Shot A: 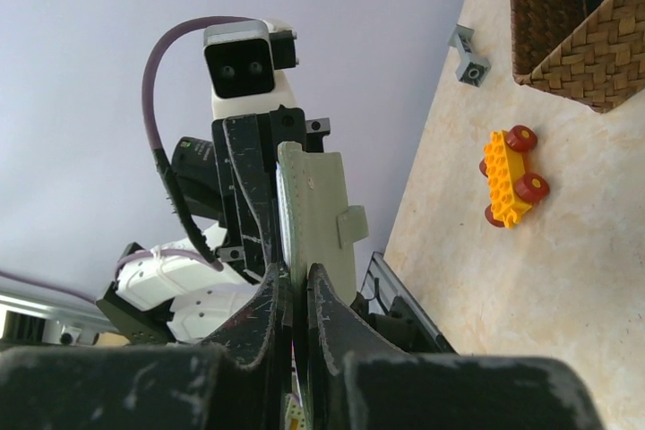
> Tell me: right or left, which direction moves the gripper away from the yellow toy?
left
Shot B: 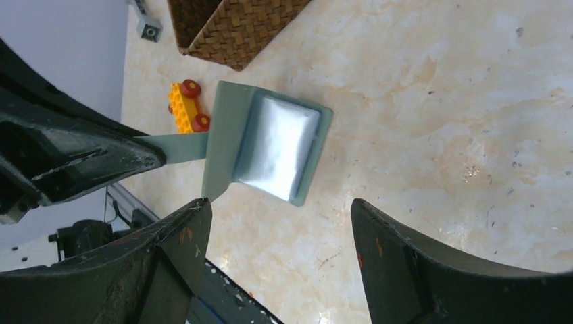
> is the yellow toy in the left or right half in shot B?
left
